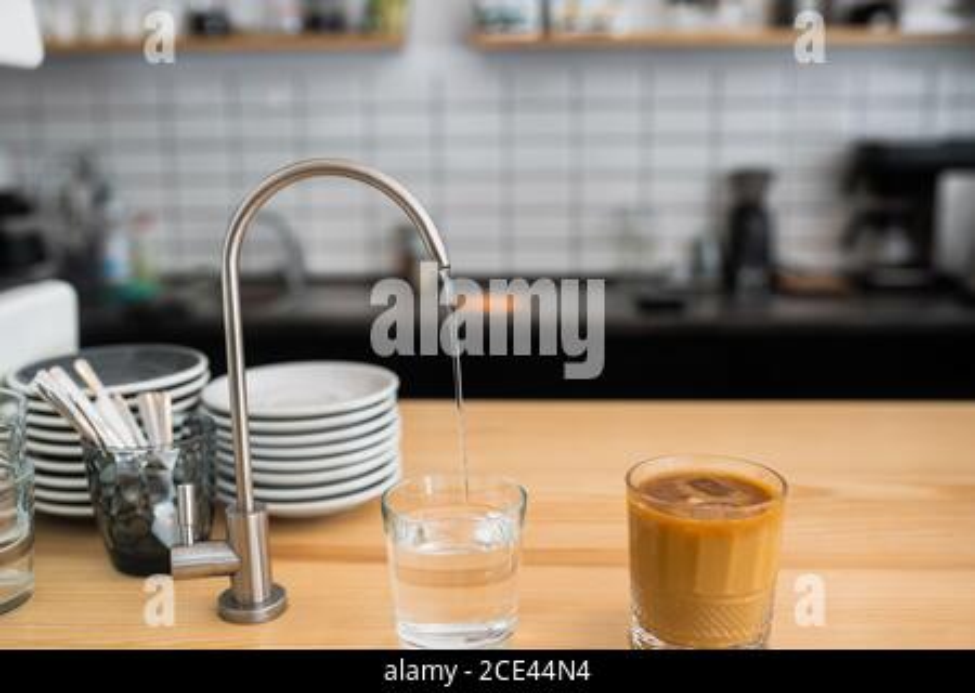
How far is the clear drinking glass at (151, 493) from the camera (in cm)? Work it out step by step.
Edges: (203, 412), (119, 571)
True span ≈ 17.3 cm
Apparent span = √((203 - 119)² + (571 - 412)²) = 180 px
Focal length ≈ 1100 px
Distance from the camera = focal length · true span / apparent span = 1100 · 17.3 / 180 = 105.7 cm
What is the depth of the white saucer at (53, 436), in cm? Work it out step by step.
Edges: (26, 434), (80, 437)
True span ≈ 5.8 cm
Apparent span = √((80 - 26)² + (437 - 434)²) = 54 px
Distance from the camera = focal length · true span / apparent span = 1100 · 5.8 / 54 = 118.1 cm
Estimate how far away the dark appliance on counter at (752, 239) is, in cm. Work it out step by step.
Edges: (750, 168), (750, 292)
True span ≈ 34.2 cm
Apparent span = 292 - 168 = 124 px
Distance from the camera = focal length · true span / apparent span = 1100 · 34.2 / 124 = 303.4 cm
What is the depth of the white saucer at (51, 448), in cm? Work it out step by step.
Edges: (27, 450), (82, 449)
True span ≈ 5.9 cm
Apparent span = √((82 - 27)² + (450 - 449)²) = 55 px
Distance from the camera = focal length · true span / apparent span = 1100 · 5.9 / 55 = 118.0 cm
